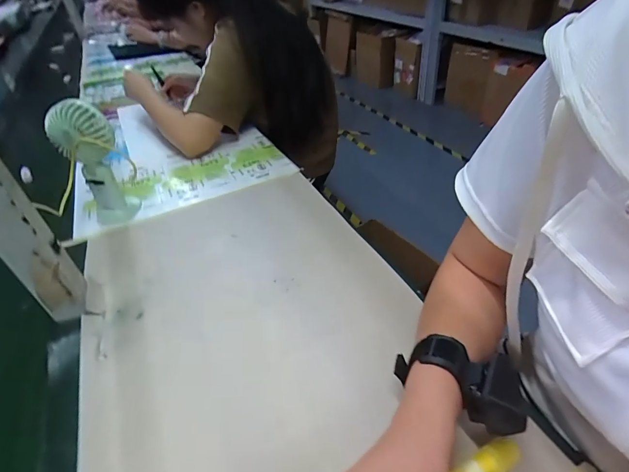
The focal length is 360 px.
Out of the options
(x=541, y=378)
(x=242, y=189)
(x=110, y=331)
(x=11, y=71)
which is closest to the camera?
(x=541, y=378)

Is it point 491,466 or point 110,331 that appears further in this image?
point 110,331

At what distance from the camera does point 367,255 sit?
19.25 inches

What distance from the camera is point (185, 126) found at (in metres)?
0.765

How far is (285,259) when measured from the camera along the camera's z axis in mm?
504

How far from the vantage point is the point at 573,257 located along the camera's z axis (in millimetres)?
224

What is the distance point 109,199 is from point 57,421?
0.339 meters

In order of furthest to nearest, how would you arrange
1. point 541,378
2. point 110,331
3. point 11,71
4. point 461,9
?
point 461,9
point 11,71
point 110,331
point 541,378

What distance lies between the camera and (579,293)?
0.755ft

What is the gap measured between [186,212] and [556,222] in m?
0.535

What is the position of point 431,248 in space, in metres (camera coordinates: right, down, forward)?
(0.625, 0.066, 1.954)

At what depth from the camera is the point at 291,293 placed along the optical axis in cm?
45.7

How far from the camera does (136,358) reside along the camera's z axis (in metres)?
0.400

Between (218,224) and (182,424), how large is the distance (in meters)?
0.305

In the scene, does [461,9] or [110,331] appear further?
[461,9]

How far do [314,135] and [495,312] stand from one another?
2.408ft

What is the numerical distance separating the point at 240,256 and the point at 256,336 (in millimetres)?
143

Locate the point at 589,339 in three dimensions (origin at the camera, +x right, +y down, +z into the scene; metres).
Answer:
(0.167, 0.063, 0.222)

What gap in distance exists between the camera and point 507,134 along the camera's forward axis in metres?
0.295

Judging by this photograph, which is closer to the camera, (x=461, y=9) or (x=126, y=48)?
(x=126, y=48)

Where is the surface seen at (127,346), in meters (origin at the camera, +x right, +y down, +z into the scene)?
(-0.210, 0.124, 0.409)

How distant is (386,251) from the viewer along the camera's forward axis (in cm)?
112.5

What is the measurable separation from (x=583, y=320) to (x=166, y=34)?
5.836 feet
